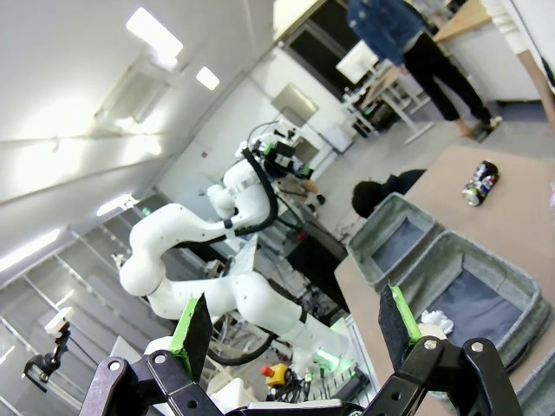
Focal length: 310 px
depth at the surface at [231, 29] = 12 ft
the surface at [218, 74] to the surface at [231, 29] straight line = 3 ft
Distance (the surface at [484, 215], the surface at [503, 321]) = 1 ft
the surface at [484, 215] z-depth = 2 ft
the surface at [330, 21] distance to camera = 16 ft
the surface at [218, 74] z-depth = 15 ft
